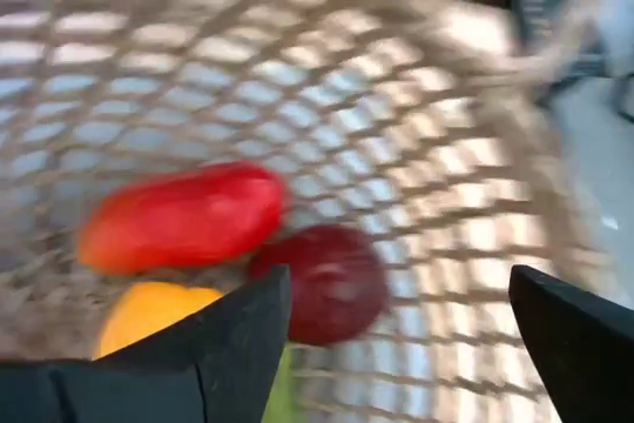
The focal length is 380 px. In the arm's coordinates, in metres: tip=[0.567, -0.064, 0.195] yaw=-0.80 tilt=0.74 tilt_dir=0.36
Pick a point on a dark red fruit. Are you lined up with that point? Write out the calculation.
Dark red fruit: pixel (332, 282)
Going straight down, the gripper lands at: (315, 305)
Offset right in the image ≈ 0.008 m
Offset up in the image ≈ 0.013 m
Image right, in the arm's axes = (cos(yaw), sin(yaw)) = (cos(-0.80), sin(-0.80)) = (0.697, -0.717)
Image up, in the arm's axes = (-sin(yaw), cos(yaw)) = (0.717, 0.697)
Move = offset right · image right + offset up · image up = 0.008 · (0.697, -0.717) + 0.013 · (0.717, 0.697) = (0.015, 0.003) m
Goal = tip + move = (0.567, -0.064) + (0.015, 0.003) = (0.582, -0.061) m
Distance to move = √(0.015² + 0.003²) = 0.015 m
Lined up (within 0.02 m)? 0.015 < 0.02, so yes
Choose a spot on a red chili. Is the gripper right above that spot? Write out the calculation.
Red chili: pixel (186, 217)
Going straight down, the gripper lands at: (315, 305)
Offset right in the image ≈ -0.075 m
Offset up in the image ≈ 0.045 m
Image right, in the arm's axes = (cos(yaw), sin(yaw)) = (cos(-0.80), sin(-0.80)) = (0.697, -0.717)
Image up, in the arm's axes = (-sin(yaw), cos(yaw)) = (0.717, 0.697)
Move = offset right · image right + offset up · image up = -0.075 · (0.697, -0.717) + 0.045 · (0.717, 0.697) = (-0.020, 0.085) m
Goal = tip + move = (0.567, -0.064) + (-0.020, 0.085) = (0.547, 0.021) m
Distance to move = √((-0.020)² + 0.085²) = 0.087 m
Lined up (within 0.02 m)? 0.087 ≥ 0.02, so no
